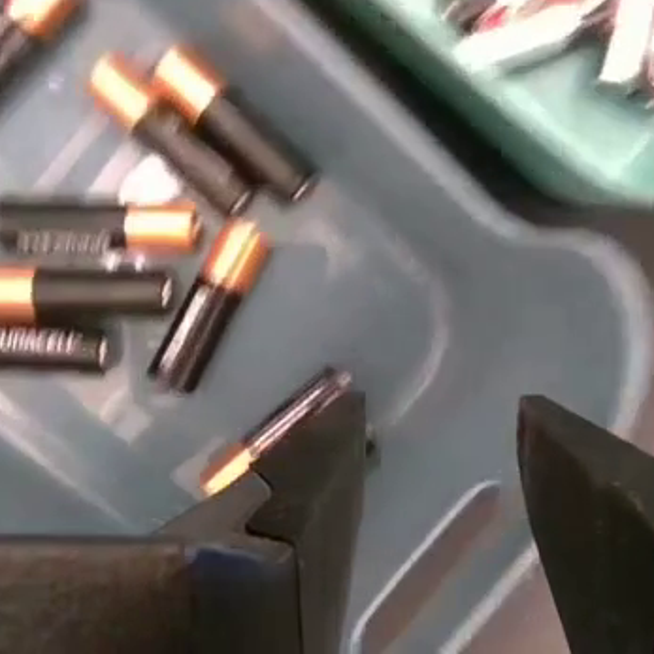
[request] Which vertical rule-of-thirds line is the copper-topped battery at (189, 85) farther from: right or left?
[reply] Right.
[request] Would pulling the copper-topped battery at (189, 85) toward the black AA battery at (17, 25) mean dragging it to the left in the image?
[reply] Yes.
[request] Which side, left or right, should the arm veer to deliberately nudge the black AA battery at (17, 25)?
[reply] Left.
